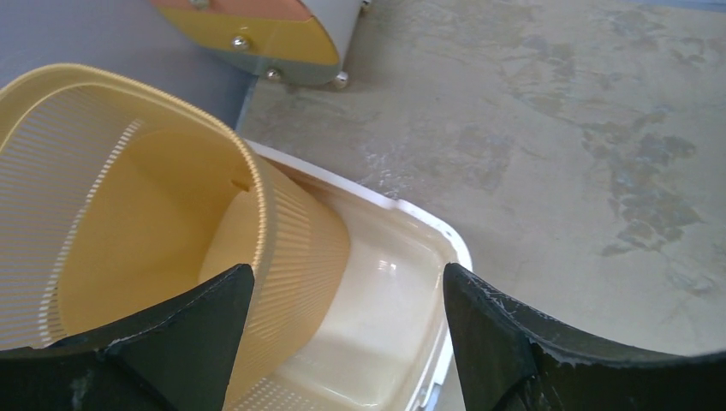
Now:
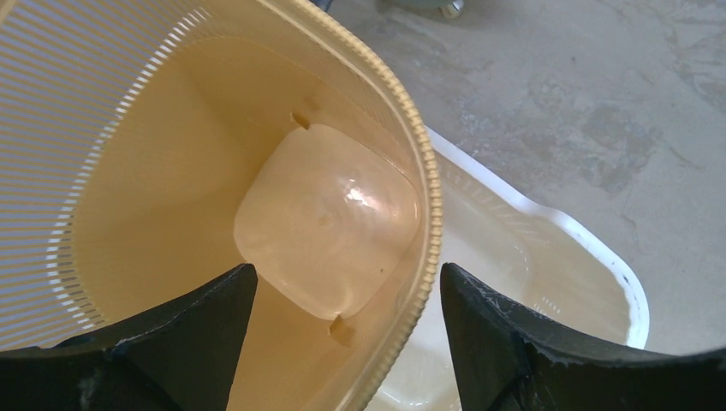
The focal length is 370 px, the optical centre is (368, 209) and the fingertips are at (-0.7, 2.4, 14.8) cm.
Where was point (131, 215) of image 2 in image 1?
[106, 277]
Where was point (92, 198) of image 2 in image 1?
[74, 265]
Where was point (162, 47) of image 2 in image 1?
[116, 147]
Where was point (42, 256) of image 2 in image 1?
[35, 315]
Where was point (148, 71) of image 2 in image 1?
[108, 164]
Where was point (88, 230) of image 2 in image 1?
[72, 291]
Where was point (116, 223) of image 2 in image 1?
[95, 285]
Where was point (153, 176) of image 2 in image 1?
[121, 245]
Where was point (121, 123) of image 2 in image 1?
[92, 206]
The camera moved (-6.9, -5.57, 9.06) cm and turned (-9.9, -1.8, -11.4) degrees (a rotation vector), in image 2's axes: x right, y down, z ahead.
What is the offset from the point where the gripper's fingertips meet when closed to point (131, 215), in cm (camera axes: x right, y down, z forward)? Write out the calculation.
In image 1: (106, 277)
Lens distortion: small
Without the rotation = (106, 277) rotated by (9.9, 1.8, 11.4) degrees = (122, 162)
Shift in y = 162 - 215 = -53 px
Pixels from centre = 162 - 209 = -47 px
Depth = (focal length · move down - pixels from centre · move ahead) / shift = (370 · (-5.57) - (-47) · 9.06) / (-53) = (-2060.9 - (-425.82)) / (-53) = -1635.08 / (-53) = 30.9 cm
Right of the camera ≈ -20.0 cm
Down from the camera ≈ 0.5 cm
From the fingertips = (right, down, depth) - fingertips = (-20.0, 0.5, 30.9) - (-0.7, 2.4, 14.8) = (-19.3, -1.9, 16.1) cm
Would closing now pinch that exact spot? no
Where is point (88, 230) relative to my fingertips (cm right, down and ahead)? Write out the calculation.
In image 1: (72, 291)
Lens distortion: small
Without the rotation = (72, 291) rotated by (9.9, 1.8, 11.4) degrees = (89, 169)
Shift in y = 169 - 230 = -61 px
Pixels from centre = 169 - 209 = -40 px
Depth = (focal length · move down - pixels from centre · move ahead) / shift = (370 · (-5.57) - (-40) · 9.06) / (-61) = (-2060.9 - (-362.4)) / (-61) = -1698.5 / (-61) = 27.8 cm
Right of the camera ≈ -21.3 cm
Down from the camera ≈ 1.6 cm
From the fingertips = (right, down, depth) - fingertips = (-21.3, 1.6, 27.8) - (-0.7, 2.4, 14.8) = (-20.6, -0.8, 13.0) cm
Would closing now pinch that exact spot? no
